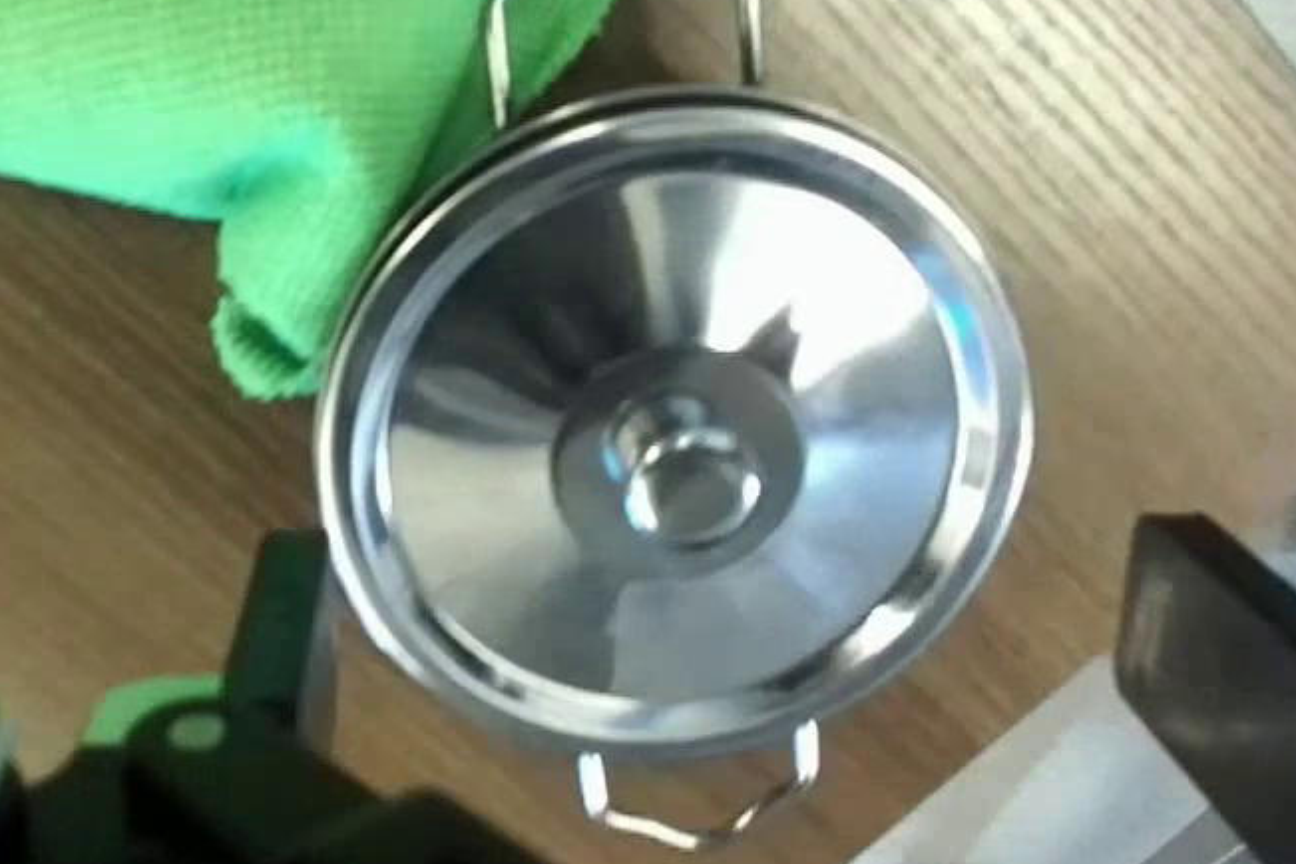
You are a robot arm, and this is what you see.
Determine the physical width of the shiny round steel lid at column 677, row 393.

9.2 cm

